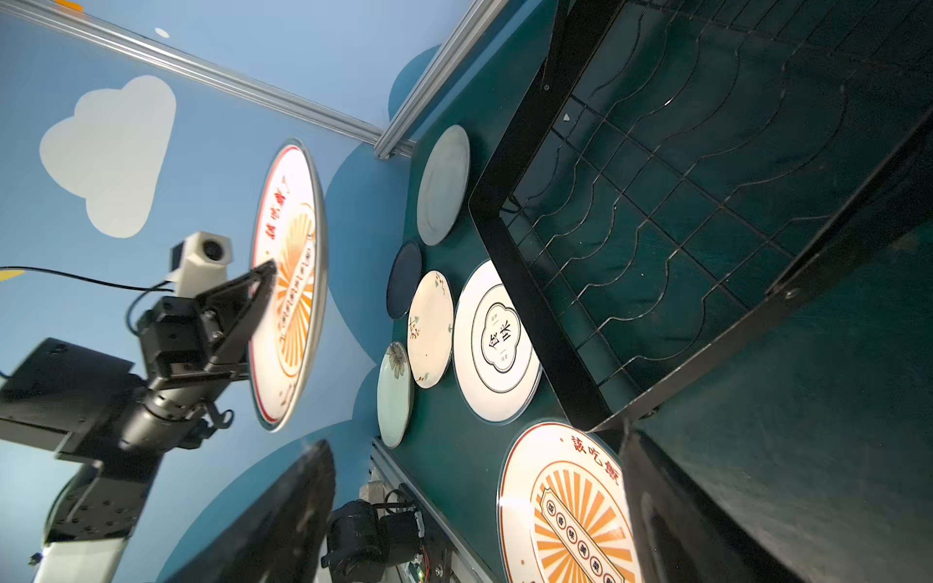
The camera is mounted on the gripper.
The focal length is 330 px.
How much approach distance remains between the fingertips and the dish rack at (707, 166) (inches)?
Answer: 7.6 inches.
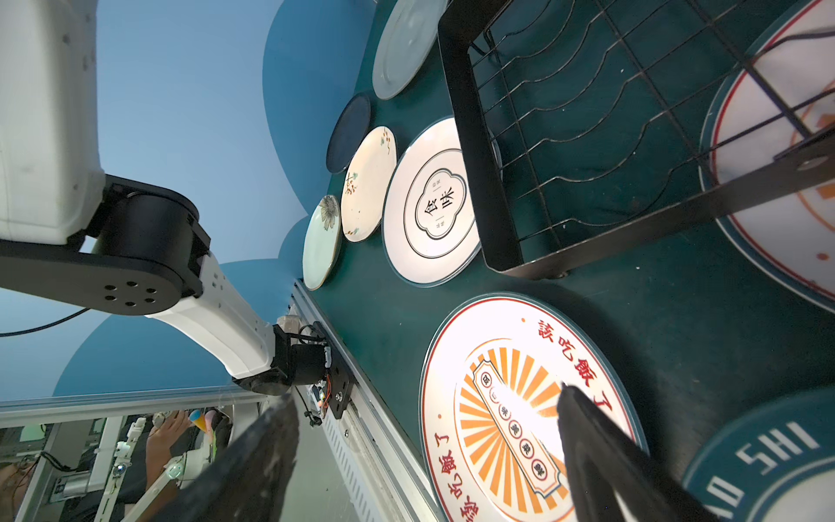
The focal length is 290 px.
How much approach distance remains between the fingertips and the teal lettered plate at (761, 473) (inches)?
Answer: 0.6 inches.
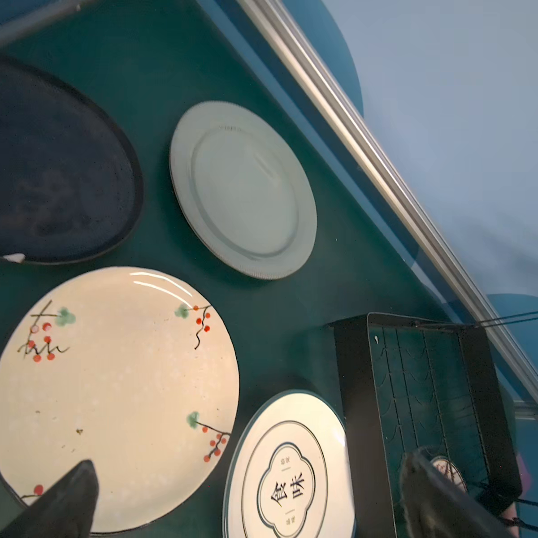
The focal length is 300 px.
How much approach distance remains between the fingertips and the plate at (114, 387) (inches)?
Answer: 5.2 inches.
